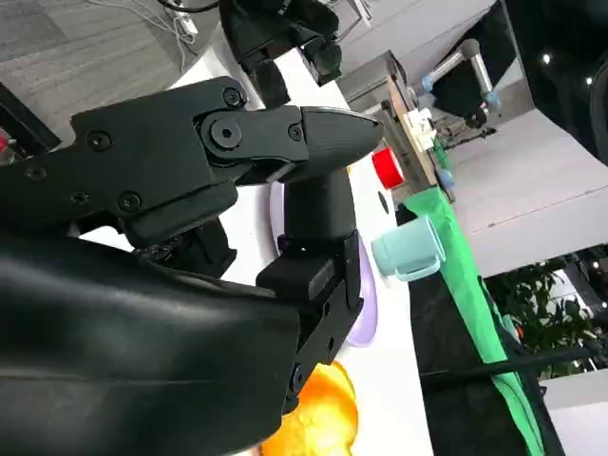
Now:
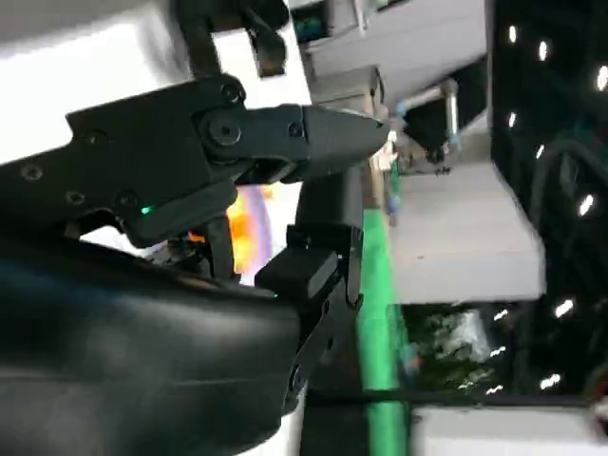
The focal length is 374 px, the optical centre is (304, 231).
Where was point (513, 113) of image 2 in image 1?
[545, 54]
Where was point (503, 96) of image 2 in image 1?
[527, 39]
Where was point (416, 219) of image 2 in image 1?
[474, 189]
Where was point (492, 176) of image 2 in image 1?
[543, 122]
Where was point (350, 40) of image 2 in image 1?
[358, 34]
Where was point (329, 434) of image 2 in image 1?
[458, 417]
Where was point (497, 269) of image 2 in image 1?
[579, 215]
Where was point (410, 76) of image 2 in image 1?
[426, 50]
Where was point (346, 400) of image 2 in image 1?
[465, 379]
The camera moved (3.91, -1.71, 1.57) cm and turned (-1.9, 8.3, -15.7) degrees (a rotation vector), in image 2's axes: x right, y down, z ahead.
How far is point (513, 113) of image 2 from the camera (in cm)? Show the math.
In image 1: (545, 54)
Lens distortion: small
Without the rotation = (545, 54) rotated by (1.9, -8.3, 15.7) degrees = (514, 115)
Shift in y = 115 − 113 = 2 px, too small to triangulate
Depth ≈ 369.1 cm
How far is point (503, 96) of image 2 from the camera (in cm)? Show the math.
In image 1: (527, 39)
Lens distortion: small
Without the rotation = (527, 39) rotated by (1.9, -8.3, 15.7) degrees = (503, 96)
Shift in x = 503 − 503 = 0 px, too small to triangulate
Depth ≈ 364.1 cm
